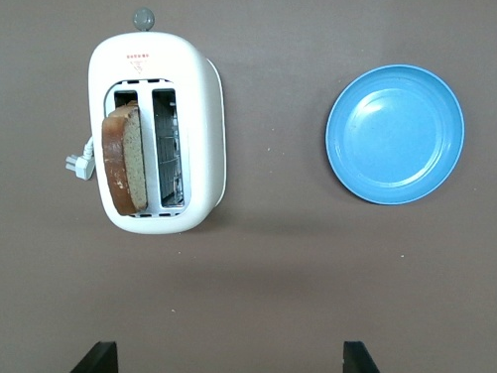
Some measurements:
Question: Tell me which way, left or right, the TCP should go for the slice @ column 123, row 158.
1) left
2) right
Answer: 1

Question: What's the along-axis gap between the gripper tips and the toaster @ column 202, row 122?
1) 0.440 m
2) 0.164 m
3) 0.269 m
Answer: 3

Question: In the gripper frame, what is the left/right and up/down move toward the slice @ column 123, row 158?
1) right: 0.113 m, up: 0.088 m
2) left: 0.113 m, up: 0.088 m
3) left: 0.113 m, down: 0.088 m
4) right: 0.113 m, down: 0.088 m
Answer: 2

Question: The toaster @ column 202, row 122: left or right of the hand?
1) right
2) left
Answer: 2

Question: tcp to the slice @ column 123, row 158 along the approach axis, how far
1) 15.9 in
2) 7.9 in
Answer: 2

